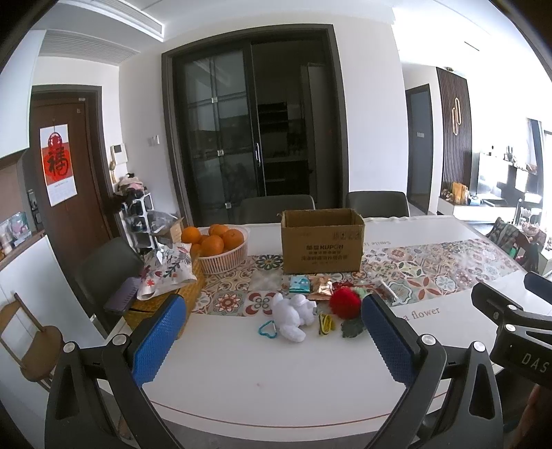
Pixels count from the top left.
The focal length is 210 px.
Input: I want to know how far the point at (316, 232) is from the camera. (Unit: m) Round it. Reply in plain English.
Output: The camera sees the point at (316, 232) at a depth of 0.56 meters.
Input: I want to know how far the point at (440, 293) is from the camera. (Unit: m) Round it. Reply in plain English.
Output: The camera sees the point at (440, 293) at a depth of 0.45 meters.
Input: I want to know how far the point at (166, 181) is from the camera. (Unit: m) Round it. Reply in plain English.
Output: The camera sees the point at (166, 181) at a depth of 1.80 meters.
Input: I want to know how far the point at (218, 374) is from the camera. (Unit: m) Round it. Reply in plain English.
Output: The camera sees the point at (218, 374) at a depth of 0.34 meters.
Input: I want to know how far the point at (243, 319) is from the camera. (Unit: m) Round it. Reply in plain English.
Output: The camera sees the point at (243, 319) at a depth of 0.48 meters.
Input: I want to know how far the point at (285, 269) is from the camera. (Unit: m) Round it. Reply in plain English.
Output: The camera sees the point at (285, 269) at a depth of 0.62 meters.
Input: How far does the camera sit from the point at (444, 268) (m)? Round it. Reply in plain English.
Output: Looking through the camera, the point at (444, 268) is about 0.53 meters away.
